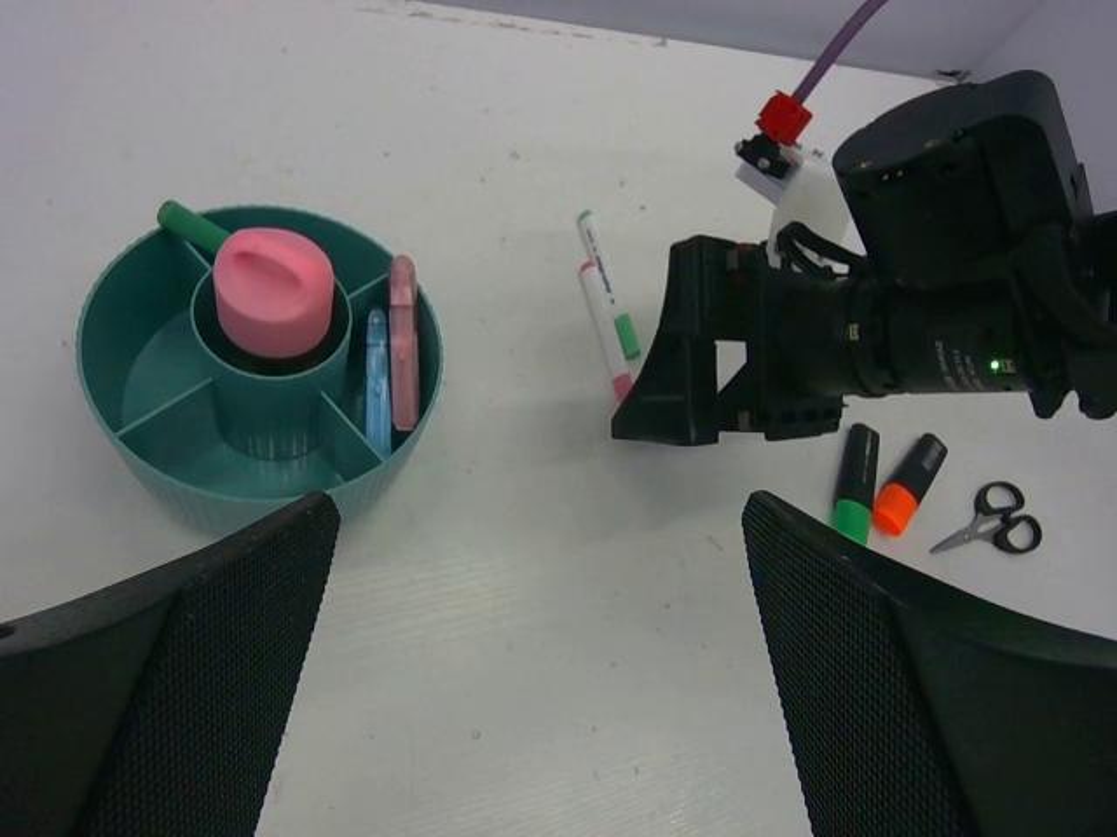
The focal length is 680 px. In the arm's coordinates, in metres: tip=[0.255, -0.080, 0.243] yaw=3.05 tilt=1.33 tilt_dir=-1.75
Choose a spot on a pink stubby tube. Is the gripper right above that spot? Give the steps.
Pink stubby tube: pixel (276, 288)
Where the gripper would land: (398, 670)
Error right in the image ~ -0.074 m
Error up in the image ~ 0.109 m
Image right, in the arm's axes = (cos(yaw), sin(yaw)) = (cos(3.05), sin(3.05)) = (-0.996, 0.091)
Image up, in the arm's axes = (-sin(yaw), cos(yaw)) = (-0.091, -0.996)
Move = error right * image right + error up * image up = -0.074 * (-0.996, 0.091) + 0.109 * (-0.091, -0.996) = (0.064, -0.115) m
New position = tip + move = (0.255, -0.080) + (0.064, -0.115) = (0.319, -0.195) m
Distance to move = sqrt(0.064**2 + (-0.115)**2) = 0.132 m
Lined up (within 0.02 m)? 0.132 >= 0.02, so no
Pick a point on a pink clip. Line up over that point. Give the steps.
Pink clip: pixel (404, 340)
Where the gripper would land: (398, 670)
Error right in the image ~ -0.023 m
Error up in the image ~ 0.135 m
Image right, in the arm's axes = (cos(yaw), sin(yaw)) = (cos(3.05), sin(3.05)) = (-0.996, 0.091)
Image up, in the arm's axes = (-sin(yaw), cos(yaw)) = (-0.091, -0.996)
Move = error right * image right + error up * image up = -0.023 * (-0.996, 0.091) + 0.135 * (-0.091, -0.996) = (0.011, -0.137) m
New position = tip + move = (0.255, -0.080) + (0.011, -0.137) = (0.266, -0.217) m
Distance to move = sqrt(0.011**2 + (-0.137)**2) = 0.137 m
Lined up before the move (within 0.02 m)? 0.137 >= 0.02, so no
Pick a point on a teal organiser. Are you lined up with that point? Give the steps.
Teal organiser: pixel (123, 445)
Where the gripper would land: (398, 670)
Error right in the image ~ -0.124 m
Error up in the image ~ 0.066 m
Image right, in the arm's axes = (cos(yaw), sin(yaw)) = (cos(3.05), sin(3.05)) = (-0.996, 0.091)
Image up, in the arm's axes = (-sin(yaw), cos(yaw)) = (-0.091, -0.996)
Move = error right * image right + error up * image up = -0.124 * (-0.996, 0.091) + 0.066 * (-0.091, -0.996) = (0.117, -0.077) m
New position = tip + move = (0.255, -0.080) + (0.117, -0.077) = (0.372, -0.157) m
Distance to move = sqrt(0.117**2 + (-0.077)**2) = 0.140 m
Lined up (within 0.02 m)? 0.140 >= 0.02, so no
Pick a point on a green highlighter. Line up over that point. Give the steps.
Green highlighter: pixel (854, 485)
Where the gripper would land: (398, 670)
Error right in the image ~ 0.301 m
Error up in the image ~ 0.133 m
Image right, in the arm's axes = (cos(yaw), sin(yaw)) = (cos(3.05), sin(3.05)) = (-0.996, 0.091)
Image up, in the arm's axes = (-sin(yaw), cos(yaw)) = (-0.091, -0.996)
Move = error right * image right + error up * image up = 0.301 * (-0.996, 0.091) + 0.133 * (-0.091, -0.996) = (-0.312, -0.105) m
New position = tip + move = (0.255, -0.080) + (-0.312, -0.105) = (-0.057, -0.185) m
Distance to move = sqrt((-0.312)**2 + (-0.105)**2) = 0.329 m
Lined up before the move (within 0.02 m)? 0.329 >= 0.02, so no
